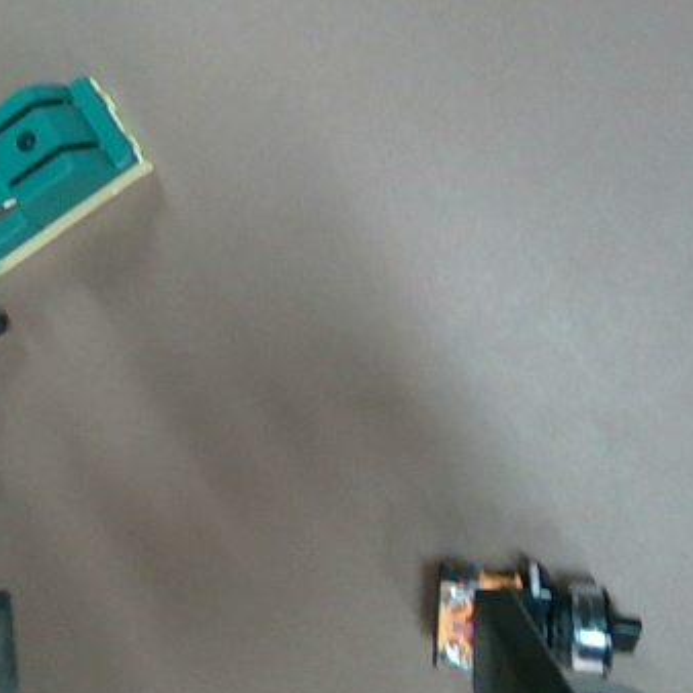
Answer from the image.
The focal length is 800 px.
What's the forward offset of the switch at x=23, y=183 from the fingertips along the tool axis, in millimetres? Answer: 166
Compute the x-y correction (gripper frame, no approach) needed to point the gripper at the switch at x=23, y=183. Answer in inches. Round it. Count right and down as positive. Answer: [-4, -4]
